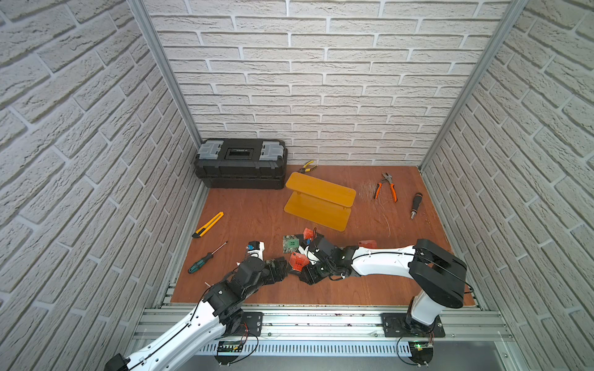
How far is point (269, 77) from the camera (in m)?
0.898
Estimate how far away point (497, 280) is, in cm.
79.2
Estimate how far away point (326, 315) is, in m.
0.787
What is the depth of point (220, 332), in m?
0.624
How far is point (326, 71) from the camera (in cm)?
87.7
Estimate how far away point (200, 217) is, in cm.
102.8
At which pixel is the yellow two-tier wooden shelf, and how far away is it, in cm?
(314, 199), 94.2 cm
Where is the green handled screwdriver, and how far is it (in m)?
(196, 266), 0.858 m
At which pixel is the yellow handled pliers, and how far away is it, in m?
(303, 169), 1.212 m
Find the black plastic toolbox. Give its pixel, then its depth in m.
(229, 162), 1.007 m
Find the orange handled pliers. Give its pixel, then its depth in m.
(387, 177), 1.167 m
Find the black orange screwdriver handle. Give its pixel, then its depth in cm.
(417, 199), 107.8 cm
